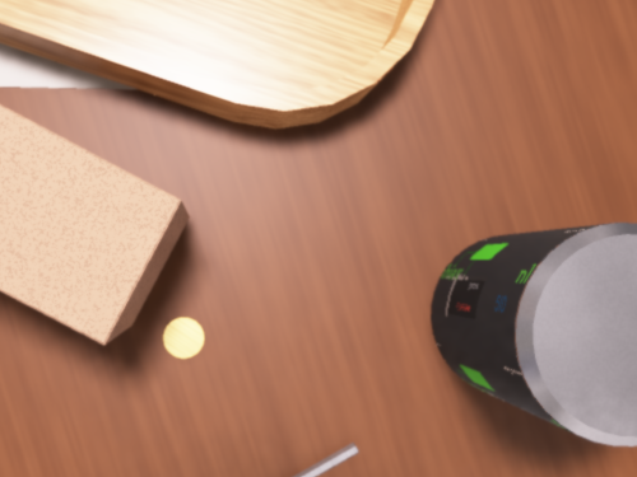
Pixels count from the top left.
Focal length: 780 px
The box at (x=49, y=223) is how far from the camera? Somewhere near 0.259m.
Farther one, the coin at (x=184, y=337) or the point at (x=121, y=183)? The coin at (x=184, y=337) is farther.
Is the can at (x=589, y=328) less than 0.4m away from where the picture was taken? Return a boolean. True
